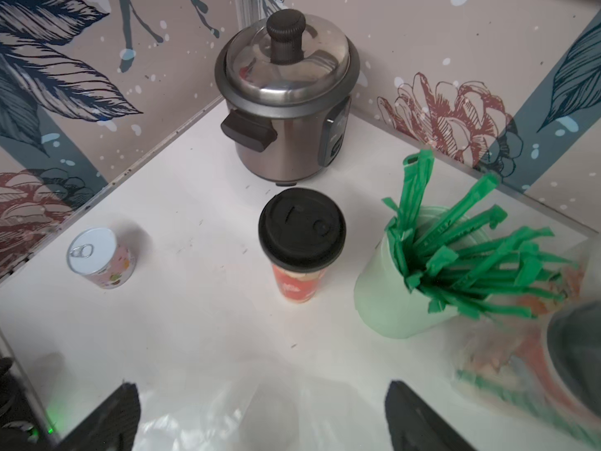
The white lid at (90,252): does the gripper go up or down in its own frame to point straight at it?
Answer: Move the gripper down.
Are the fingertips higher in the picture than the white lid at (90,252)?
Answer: No.
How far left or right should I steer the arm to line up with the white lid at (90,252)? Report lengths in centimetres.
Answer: From here, 26.2 centimetres left.
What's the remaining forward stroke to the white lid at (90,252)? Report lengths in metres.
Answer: Still 0.298 metres.
